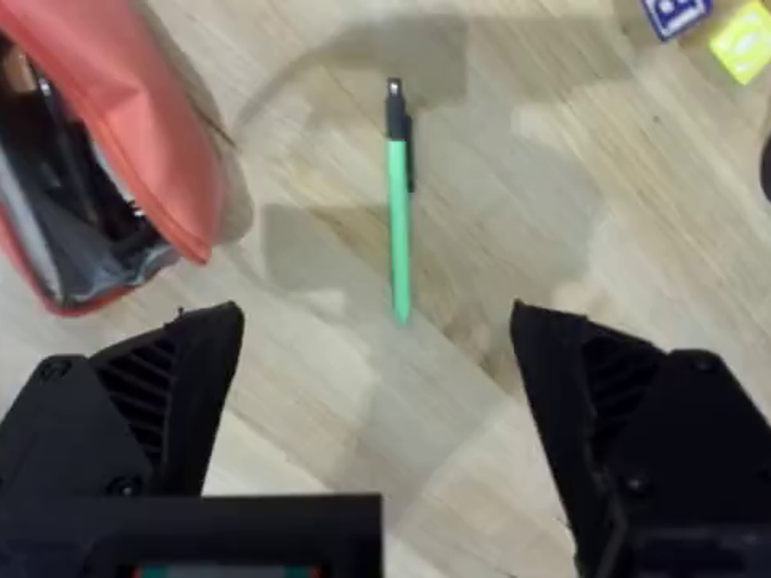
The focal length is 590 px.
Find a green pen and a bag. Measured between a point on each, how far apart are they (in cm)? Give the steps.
Green pen: at (400, 154), depth ≈ 32.7 cm
Bag: at (68, 135), depth ≈ 29.1 cm
Difference in the image plane ≈ 16.6 cm
Depth difference = 32.7 - 29.1 = 3.6 cm
Total distance = √(difference in the image plane² + depth difference²) = √(16.6² + 3.6²) = 17.0 cm
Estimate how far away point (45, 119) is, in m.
0.288
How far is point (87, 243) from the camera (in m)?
0.298
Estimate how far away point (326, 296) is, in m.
0.364
